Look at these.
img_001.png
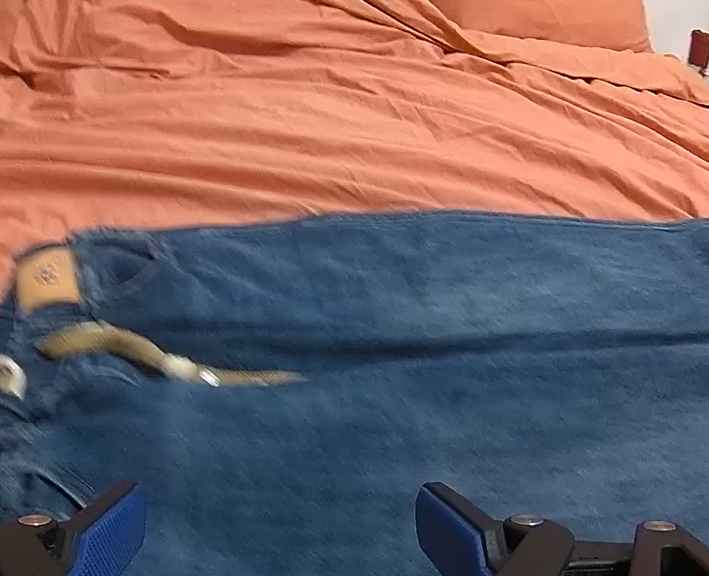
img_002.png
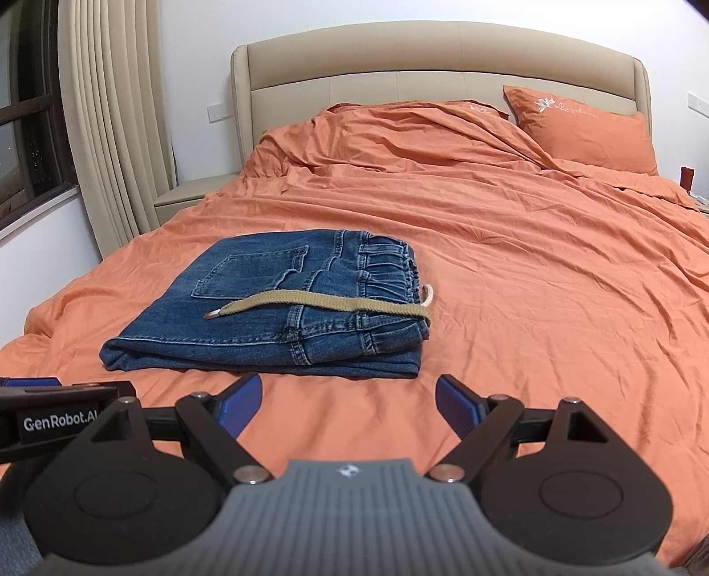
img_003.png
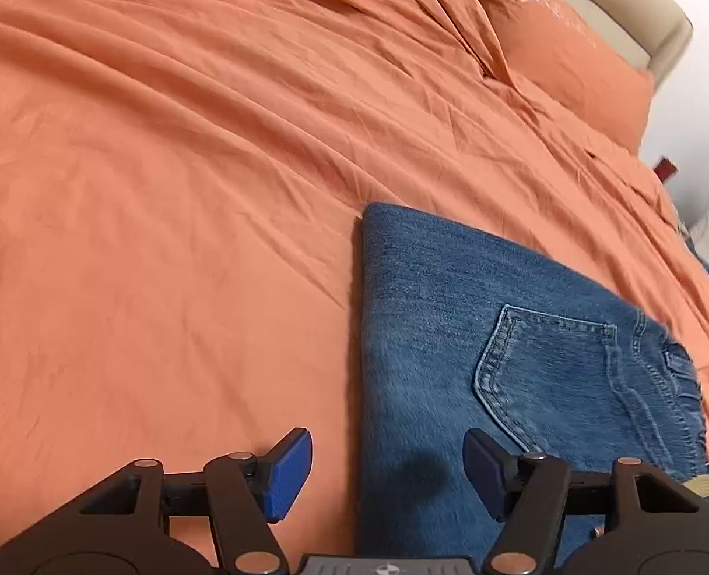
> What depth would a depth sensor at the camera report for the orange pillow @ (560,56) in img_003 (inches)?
34.0 inches
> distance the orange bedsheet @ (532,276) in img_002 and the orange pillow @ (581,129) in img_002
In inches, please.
38.5 inches
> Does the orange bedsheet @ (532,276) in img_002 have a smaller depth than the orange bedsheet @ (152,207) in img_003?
no
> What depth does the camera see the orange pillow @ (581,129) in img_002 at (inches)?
36.3 inches
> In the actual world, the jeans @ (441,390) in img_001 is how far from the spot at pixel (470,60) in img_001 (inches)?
30.7 inches
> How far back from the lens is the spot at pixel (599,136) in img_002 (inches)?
35.6 inches
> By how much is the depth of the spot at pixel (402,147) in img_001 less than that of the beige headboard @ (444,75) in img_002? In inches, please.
18.2 inches
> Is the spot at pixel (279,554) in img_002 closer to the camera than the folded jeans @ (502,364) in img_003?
yes
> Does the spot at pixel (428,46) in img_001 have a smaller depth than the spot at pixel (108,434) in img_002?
no
